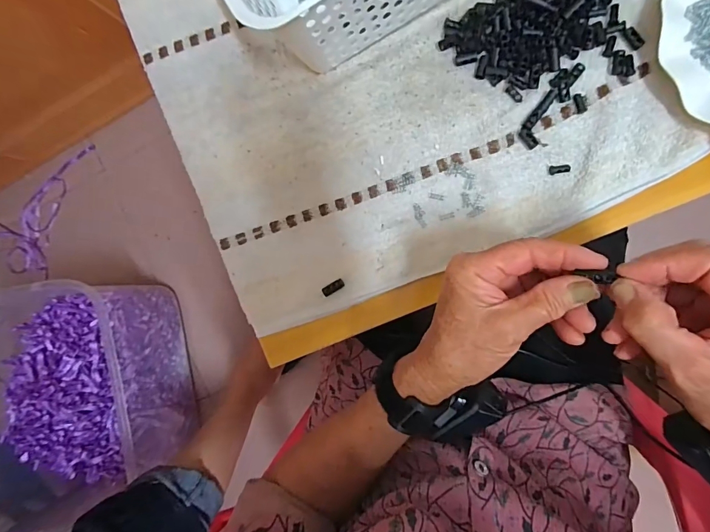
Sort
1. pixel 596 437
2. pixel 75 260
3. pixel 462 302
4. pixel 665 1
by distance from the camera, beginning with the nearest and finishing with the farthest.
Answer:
pixel 462 302 → pixel 665 1 → pixel 596 437 → pixel 75 260

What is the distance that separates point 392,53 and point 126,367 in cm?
80.1

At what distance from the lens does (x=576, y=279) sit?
0.237 m

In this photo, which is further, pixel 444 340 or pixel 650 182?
pixel 650 182

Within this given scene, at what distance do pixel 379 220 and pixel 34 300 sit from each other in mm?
1045

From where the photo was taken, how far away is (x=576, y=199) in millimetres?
333

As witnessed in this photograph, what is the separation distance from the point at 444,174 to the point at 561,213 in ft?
0.354

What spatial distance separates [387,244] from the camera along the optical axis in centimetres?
37.5

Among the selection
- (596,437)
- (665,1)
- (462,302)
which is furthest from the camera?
(596,437)

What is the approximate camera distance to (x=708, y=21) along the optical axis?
297 millimetres

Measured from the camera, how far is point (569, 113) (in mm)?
337

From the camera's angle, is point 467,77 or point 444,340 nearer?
point 444,340

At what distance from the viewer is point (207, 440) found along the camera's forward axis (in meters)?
0.693

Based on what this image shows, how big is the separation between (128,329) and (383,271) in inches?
28.12

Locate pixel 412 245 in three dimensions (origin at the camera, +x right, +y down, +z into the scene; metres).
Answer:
(0.055, -0.020, 0.371)

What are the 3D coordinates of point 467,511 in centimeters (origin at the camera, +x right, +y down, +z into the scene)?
(8.8, 19.0, 30.7)

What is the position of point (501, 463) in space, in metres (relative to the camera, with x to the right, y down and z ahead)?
(0.127, 0.170, 0.338)

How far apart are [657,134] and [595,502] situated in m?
0.332

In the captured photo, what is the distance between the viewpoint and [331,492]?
35.1cm

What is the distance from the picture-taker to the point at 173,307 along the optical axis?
93.4 cm

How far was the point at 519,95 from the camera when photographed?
1.114 feet

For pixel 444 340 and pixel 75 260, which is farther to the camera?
pixel 75 260

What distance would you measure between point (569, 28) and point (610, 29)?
0.114 feet
